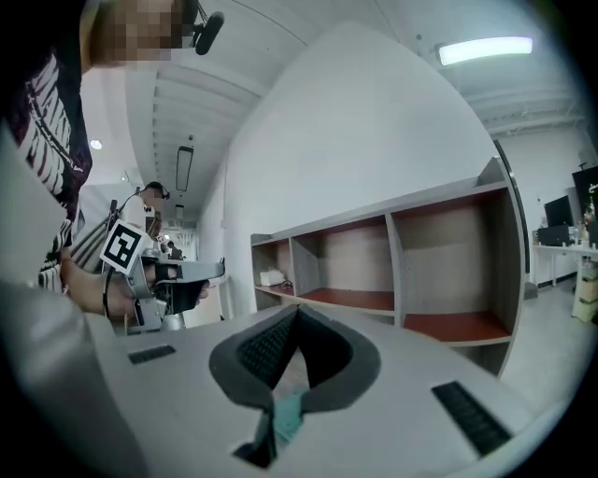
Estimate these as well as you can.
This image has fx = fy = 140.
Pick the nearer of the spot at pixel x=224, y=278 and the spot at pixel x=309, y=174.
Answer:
The spot at pixel x=309, y=174
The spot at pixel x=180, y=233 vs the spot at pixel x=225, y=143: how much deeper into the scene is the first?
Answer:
2.47 metres
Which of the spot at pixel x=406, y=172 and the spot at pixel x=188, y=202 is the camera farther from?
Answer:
The spot at pixel x=188, y=202
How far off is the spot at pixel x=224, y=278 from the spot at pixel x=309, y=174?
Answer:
1.45 metres
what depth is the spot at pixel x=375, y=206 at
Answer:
0.39 metres
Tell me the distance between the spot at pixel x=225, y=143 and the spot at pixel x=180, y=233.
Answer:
4.19 metres
